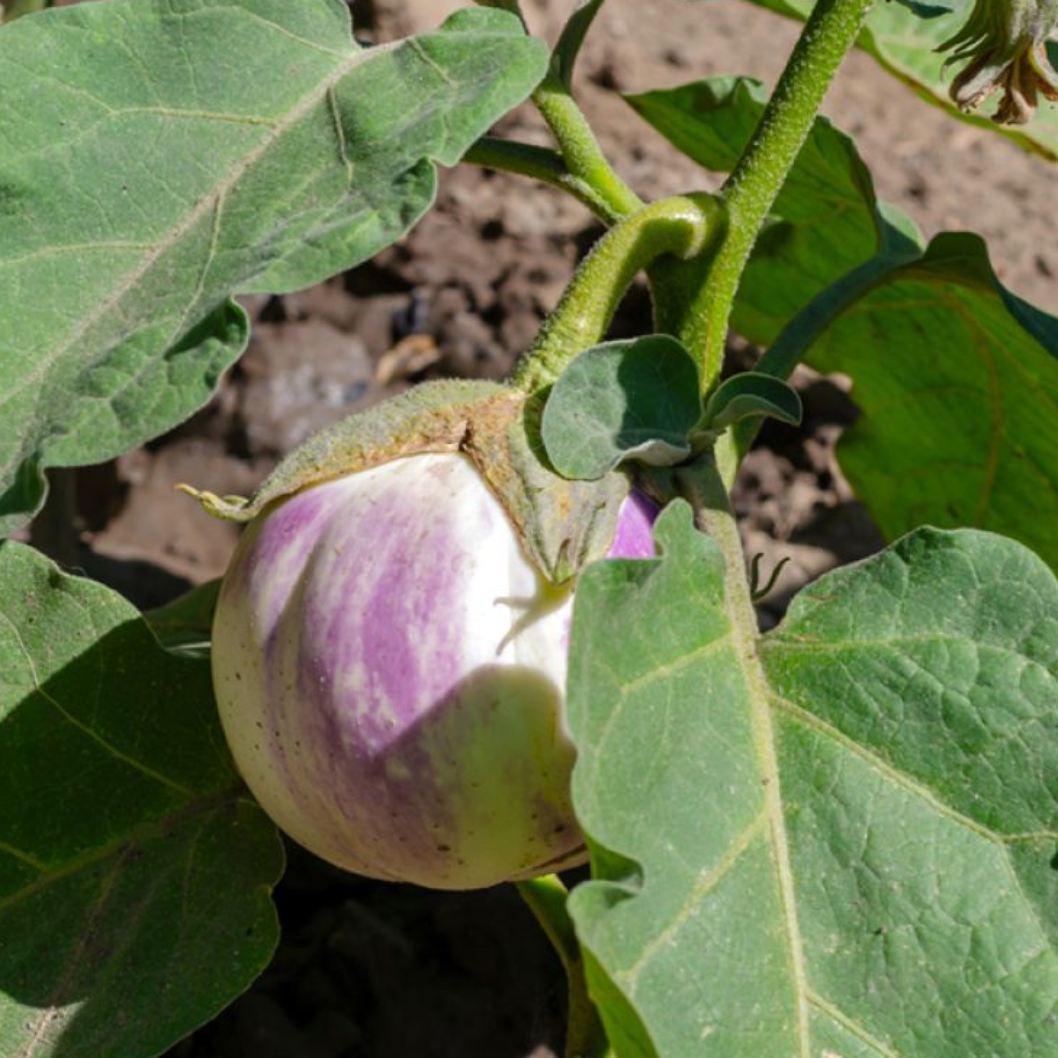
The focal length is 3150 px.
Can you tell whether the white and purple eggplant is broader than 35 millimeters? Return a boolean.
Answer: True
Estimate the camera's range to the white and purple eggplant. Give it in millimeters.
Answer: 584 millimeters
